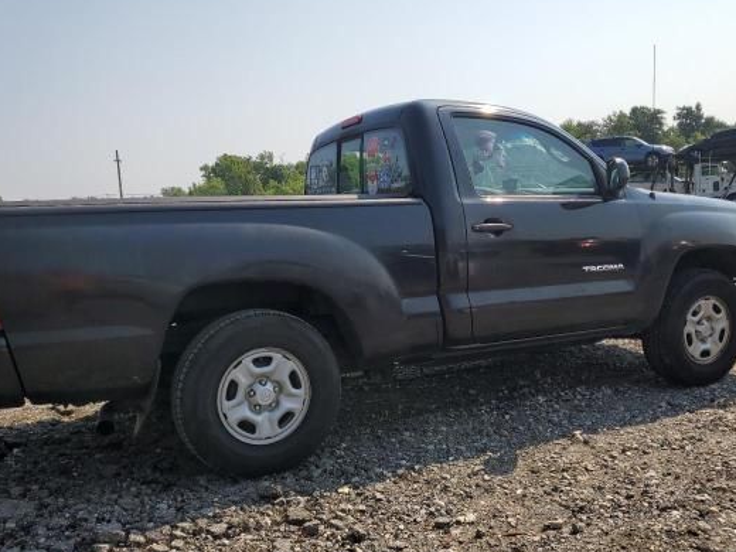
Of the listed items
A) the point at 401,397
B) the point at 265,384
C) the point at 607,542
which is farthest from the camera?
the point at 401,397

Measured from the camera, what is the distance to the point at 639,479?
322 centimetres

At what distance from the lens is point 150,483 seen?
10.7 ft

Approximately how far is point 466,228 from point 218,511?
1996 millimetres

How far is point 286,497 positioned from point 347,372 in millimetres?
931

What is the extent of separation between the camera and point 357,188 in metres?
4.48

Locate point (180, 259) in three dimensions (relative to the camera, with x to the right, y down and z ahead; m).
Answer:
(-0.87, -0.08, 3.06)

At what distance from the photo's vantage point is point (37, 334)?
113 inches

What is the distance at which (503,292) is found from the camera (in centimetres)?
391

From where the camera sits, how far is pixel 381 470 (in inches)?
134

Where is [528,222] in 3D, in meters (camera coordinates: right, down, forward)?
(0.96, -0.32, 3.99)

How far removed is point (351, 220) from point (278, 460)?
1.28 metres

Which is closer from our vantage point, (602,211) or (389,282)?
(389,282)

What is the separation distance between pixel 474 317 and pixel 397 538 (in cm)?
147

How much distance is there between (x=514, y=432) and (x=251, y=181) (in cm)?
5746

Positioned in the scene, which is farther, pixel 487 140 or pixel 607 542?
pixel 487 140

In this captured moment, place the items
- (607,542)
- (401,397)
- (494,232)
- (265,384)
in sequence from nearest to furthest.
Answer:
(607,542) → (265,384) → (494,232) → (401,397)

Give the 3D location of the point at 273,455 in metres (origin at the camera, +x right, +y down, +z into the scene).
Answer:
(-0.47, 0.89, 3.26)

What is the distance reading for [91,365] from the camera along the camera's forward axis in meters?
2.97

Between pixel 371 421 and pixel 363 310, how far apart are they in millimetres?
999

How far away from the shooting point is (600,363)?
5412mm

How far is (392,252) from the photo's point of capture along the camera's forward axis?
3546mm
